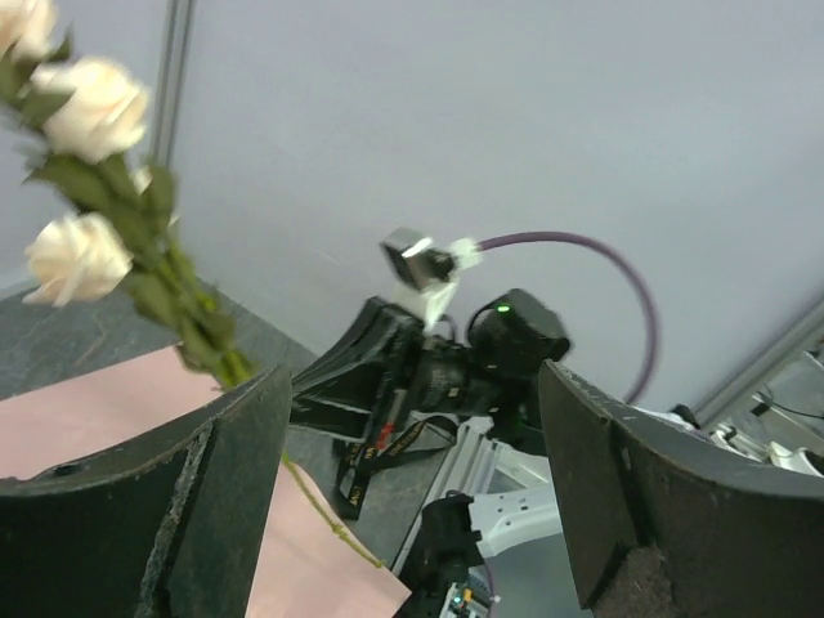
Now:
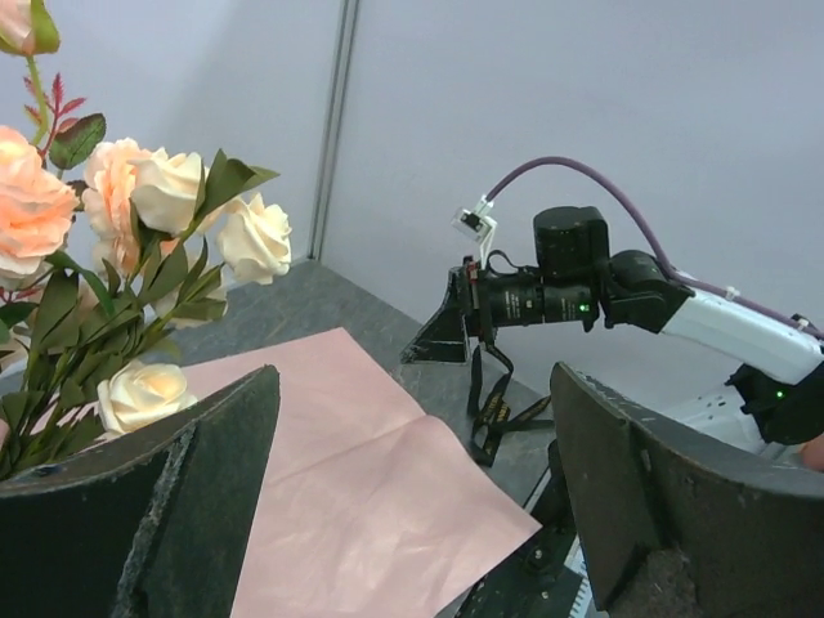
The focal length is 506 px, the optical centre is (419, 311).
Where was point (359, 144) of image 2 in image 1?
[208, 111]
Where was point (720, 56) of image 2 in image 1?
[633, 83]
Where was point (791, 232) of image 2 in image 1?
[677, 280]
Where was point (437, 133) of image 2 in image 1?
[307, 113]
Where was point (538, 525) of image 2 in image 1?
[408, 592]
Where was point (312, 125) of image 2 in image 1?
[141, 78]
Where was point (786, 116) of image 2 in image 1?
[688, 162]
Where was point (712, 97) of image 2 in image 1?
[620, 127]
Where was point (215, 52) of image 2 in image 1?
out of view
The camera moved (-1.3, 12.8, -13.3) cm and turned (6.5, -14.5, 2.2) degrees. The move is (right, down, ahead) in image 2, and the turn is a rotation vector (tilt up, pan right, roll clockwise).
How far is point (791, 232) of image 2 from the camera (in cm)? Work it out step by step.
In image 1: (677, 280)
Lens distortion: small
With the camera's turn undone = (677, 280) rotated by (-6.5, 14.5, -2.2) degrees = (866, 323)
Disparity in y = 323 − 232 = 91 px
Pixels from centre = 323 − 311 = 12 px
Depth = (focal length × move down − pixels from centre × move ahead) ÷ disparity = (506 × 12.8 − 12 × (-13.3)) ÷ 91 = (6476.8 − (-159.6)) ÷ 91 = 6636.4 ÷ 91 = 72.9 cm
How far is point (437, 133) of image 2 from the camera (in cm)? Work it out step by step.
In image 1: (307, 113)
Lens distortion: small
With the camera's turn undone = (307, 113) rotated by (-6.5, 14.5, -2.2) degrees = (433, 182)
Disparity in y = 182 − 133 = 49 px
Pixels from centre = 182 − 311 = -129 px
Depth = (focal length × move down − pixels from centre × move ahead) ÷ disparity = (506 × 12.8 − (-129) × (-13.3)) ÷ 49 = (6476.8 − 1715.7) ÷ 49 = 4761.1 ÷ 49 = 97.2 cm
